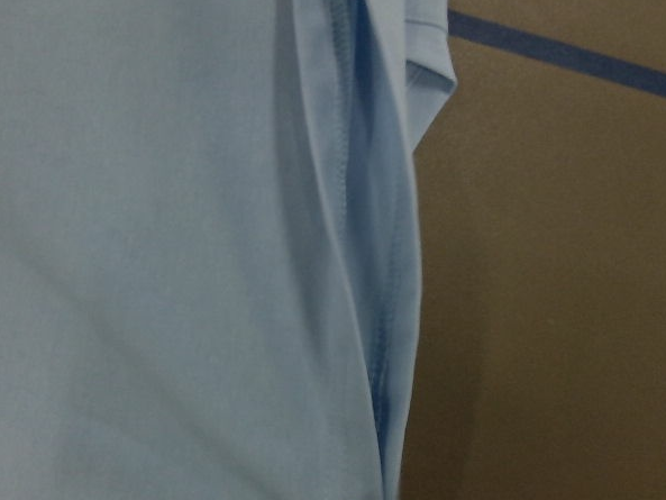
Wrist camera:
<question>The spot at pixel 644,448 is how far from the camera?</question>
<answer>Seen from the camera, the spot at pixel 644,448 lies at a depth of 182 millimetres.</answer>
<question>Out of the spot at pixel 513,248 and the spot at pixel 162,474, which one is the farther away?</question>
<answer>In terms of distance to the camera, between the spot at pixel 513,248 and the spot at pixel 162,474 the larger belongs to the spot at pixel 513,248.</answer>
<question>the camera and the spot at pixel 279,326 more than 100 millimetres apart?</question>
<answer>Yes</answer>
